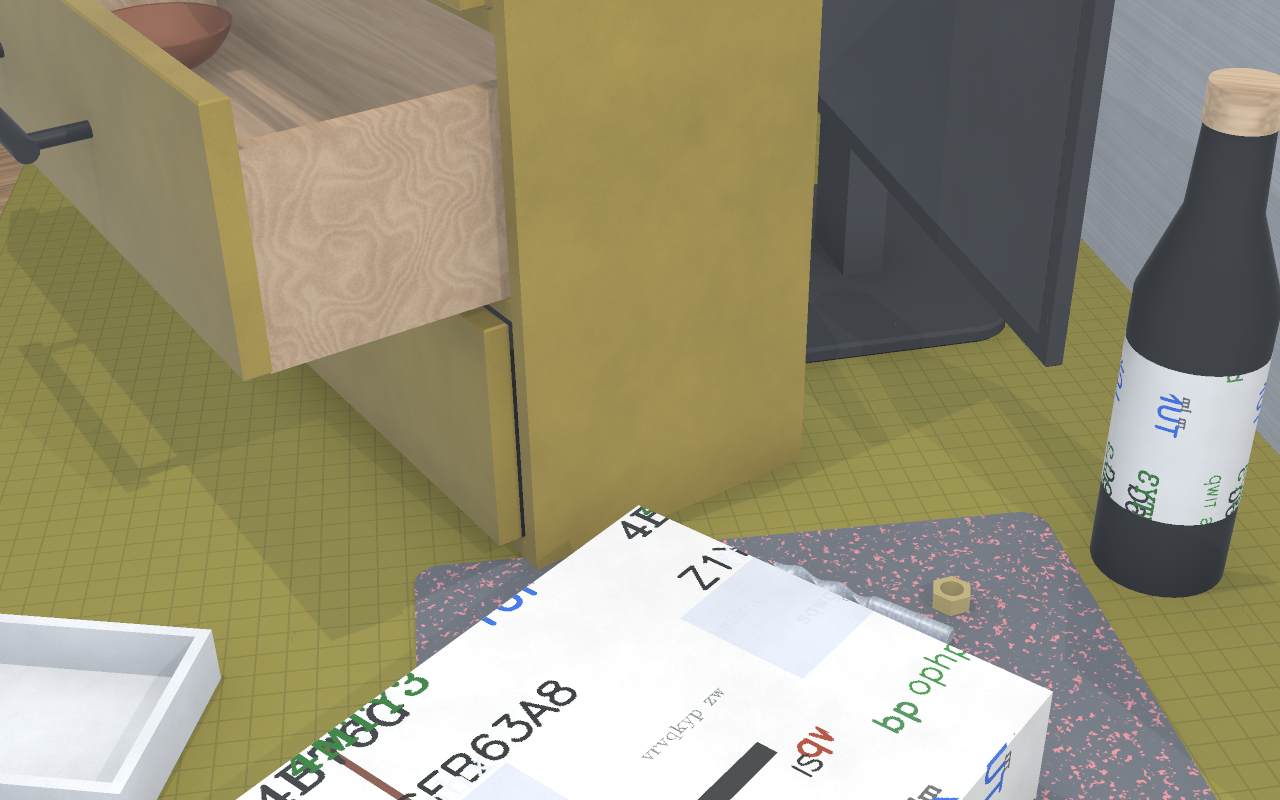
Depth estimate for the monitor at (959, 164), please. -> The camera is 29.3 in from the monitor at (959, 164).
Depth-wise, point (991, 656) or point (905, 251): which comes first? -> Point (991, 656), I think.
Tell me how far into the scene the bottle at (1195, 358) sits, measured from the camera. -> It's roughly 25.6 in from the lens.
